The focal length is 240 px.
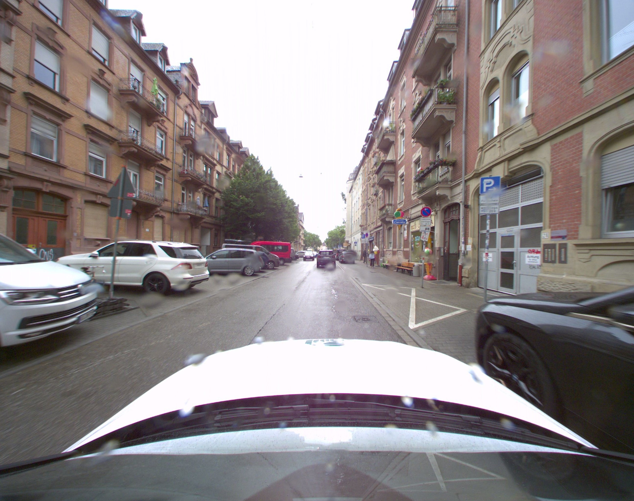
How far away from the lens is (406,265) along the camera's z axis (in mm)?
16165

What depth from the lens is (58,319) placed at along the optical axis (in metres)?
3.59

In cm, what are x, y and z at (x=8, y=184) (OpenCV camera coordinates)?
(-1367, -280, 1035)

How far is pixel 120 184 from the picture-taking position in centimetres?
569

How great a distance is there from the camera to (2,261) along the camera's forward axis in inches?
129

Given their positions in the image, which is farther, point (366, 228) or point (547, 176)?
point (366, 228)

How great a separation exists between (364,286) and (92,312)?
837 centimetres

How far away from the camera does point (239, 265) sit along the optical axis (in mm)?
14302

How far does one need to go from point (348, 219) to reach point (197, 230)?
38318mm

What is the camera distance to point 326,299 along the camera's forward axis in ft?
24.6

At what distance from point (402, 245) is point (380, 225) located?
7.05 metres

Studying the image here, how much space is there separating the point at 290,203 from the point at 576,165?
3551cm

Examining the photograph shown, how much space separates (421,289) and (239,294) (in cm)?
681

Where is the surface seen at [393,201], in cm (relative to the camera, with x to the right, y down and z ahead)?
(621, -399, 2033)

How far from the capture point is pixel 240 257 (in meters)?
15.9

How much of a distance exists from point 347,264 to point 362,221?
481 inches

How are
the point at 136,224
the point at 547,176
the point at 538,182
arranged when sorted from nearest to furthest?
the point at 547,176 < the point at 538,182 < the point at 136,224

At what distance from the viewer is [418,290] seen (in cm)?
881

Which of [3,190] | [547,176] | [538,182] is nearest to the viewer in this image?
[547,176]

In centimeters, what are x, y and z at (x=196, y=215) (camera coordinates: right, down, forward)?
(-1251, -335, 2372)

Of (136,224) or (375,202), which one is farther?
(375,202)

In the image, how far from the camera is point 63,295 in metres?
3.64

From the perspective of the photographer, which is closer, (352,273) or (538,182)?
(538,182)
